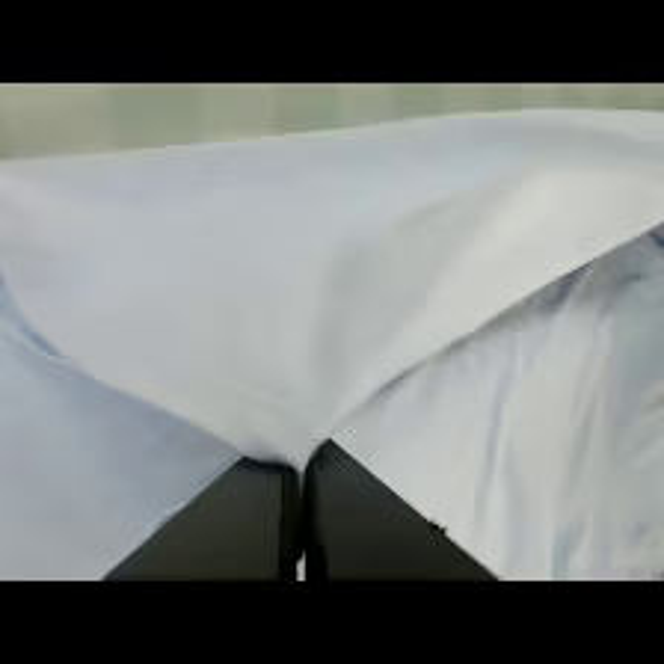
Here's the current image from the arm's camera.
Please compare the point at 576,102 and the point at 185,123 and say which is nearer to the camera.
the point at 185,123

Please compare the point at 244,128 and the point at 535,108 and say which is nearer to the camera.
the point at 244,128

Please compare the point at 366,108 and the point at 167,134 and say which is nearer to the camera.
the point at 167,134

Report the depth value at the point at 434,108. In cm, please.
Maybe 37.8 cm.

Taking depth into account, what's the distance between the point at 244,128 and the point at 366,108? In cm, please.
roughly 7.4 cm

